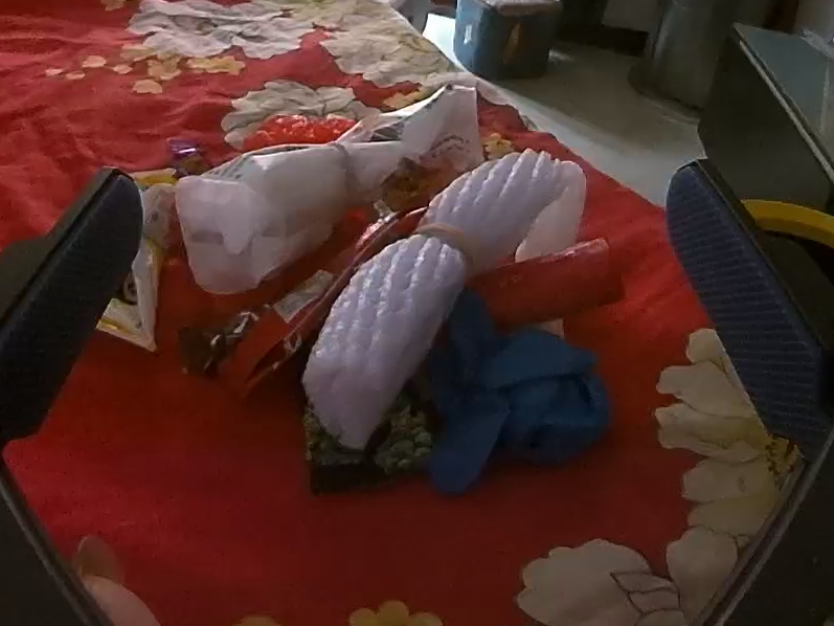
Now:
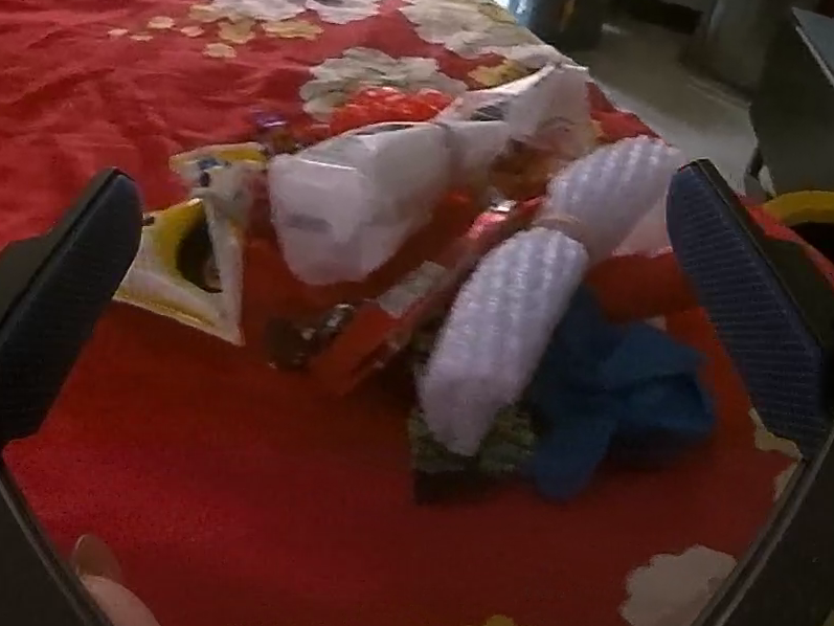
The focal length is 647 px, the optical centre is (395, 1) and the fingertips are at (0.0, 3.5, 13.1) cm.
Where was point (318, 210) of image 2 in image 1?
[215, 224]
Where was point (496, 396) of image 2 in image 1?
[365, 387]
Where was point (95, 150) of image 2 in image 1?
[31, 179]
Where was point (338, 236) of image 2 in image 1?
[232, 247]
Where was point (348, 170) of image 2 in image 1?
[240, 186]
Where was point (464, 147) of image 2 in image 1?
[358, 166]
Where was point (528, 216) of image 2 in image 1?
[411, 225]
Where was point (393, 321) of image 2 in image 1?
[287, 326]
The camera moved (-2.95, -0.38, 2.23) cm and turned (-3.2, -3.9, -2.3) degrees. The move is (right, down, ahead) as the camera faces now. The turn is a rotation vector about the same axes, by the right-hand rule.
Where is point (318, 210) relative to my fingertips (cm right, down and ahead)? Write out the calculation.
Same point in image 1: (215, 224)
Lens distortion: too large to triangulate
Estimated depth ≈ 22.1 cm
Right of the camera ≈ -2.7 cm
Down from the camera ≈ 7.4 cm
From the fingertips = (right, down, depth) − fingertips = (-2.7, 7.4, 22.1) − (0.0, 3.5, 13.1) = (-2.7, 3.9, 9.0) cm
If I closed now, would that point be between the fingertips? no
